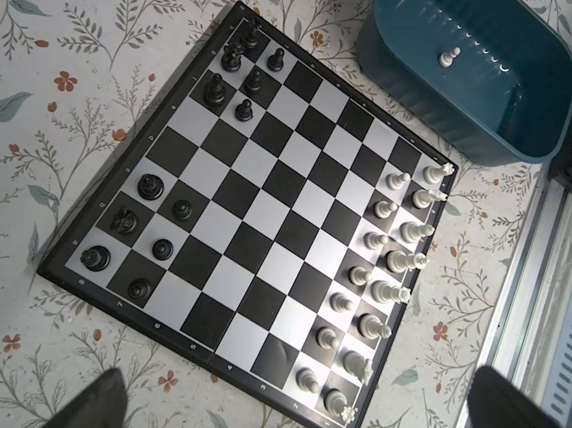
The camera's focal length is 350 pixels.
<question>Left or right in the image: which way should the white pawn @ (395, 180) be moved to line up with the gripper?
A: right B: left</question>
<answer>B</answer>
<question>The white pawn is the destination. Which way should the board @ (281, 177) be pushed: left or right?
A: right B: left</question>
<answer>A</answer>
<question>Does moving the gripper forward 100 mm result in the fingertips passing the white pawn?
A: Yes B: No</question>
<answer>B</answer>
